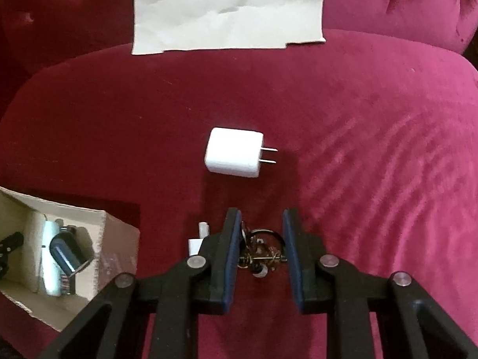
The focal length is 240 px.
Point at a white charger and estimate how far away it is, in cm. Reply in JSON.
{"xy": [232, 152], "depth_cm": 22.9}
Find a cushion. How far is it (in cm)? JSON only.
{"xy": [399, 161], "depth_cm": 25.2}
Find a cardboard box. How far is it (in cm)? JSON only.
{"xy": [106, 237], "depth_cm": 15.3}
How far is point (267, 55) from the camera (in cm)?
32.6
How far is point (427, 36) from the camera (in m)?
0.37
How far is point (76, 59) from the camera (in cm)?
35.4
